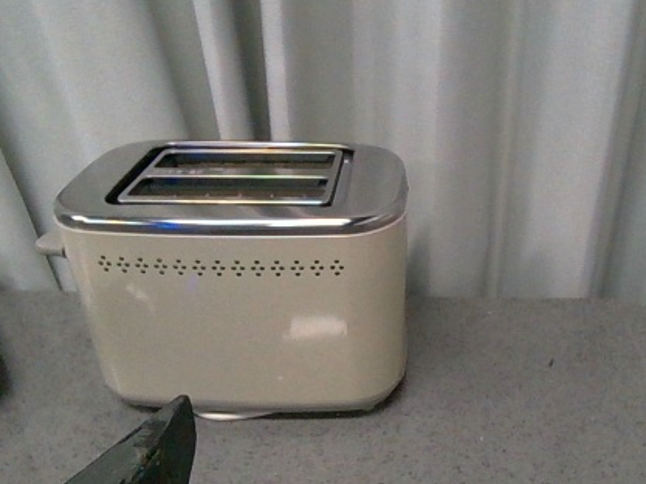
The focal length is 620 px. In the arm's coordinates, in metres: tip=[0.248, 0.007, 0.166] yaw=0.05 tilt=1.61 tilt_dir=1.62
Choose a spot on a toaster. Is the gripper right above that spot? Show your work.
Toaster: at (237, 284)
Where the gripper would land: below the picture
Gap right in the picture ~ -0.112 m
Gap up in the picture ~ 0.293 m
Picture right, in the arm's axes = (cos(yaw), sin(yaw)) = (cos(0.05), sin(0.05)) = (0.999, 0.050)
Picture up, in the arm's axes = (-sin(yaw), cos(yaw)) = (-0.050, 0.999)
Move = gap right * picture right + gap up * picture up = -0.112 * (0.999, 0.050) + 0.293 * (-0.050, 0.999) = (-0.127, 0.287) m
New position = tip + move = (0.248, 0.007) + (-0.127, 0.287) = (0.121, 0.294) m
Length of the move = sqrt((-0.127)**2 + 0.287**2) = 0.314 m
Lined up (within 0.02 m)? 0.314 >= 0.02, so no
